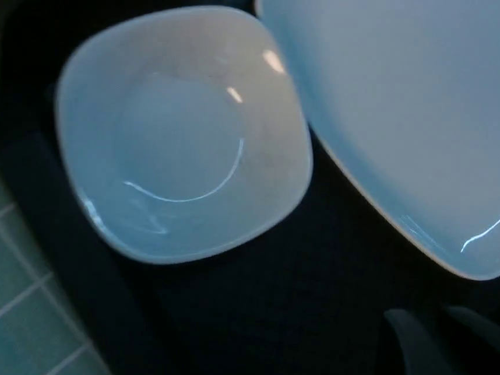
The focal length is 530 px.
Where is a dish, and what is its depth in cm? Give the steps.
Location: (185, 143)
Edges: (67, 172), (297, 95)
Apparent size = sqrt((297 - 67)**2 + (172 - 95)**2) = 243 px
True size ~ 12.4 cm
Depth = focal length * true size / apparent size = 530 * 12.4 / 243 = 27.0 cm
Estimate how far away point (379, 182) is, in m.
0.301
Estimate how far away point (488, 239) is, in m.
0.317
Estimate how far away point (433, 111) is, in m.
0.322
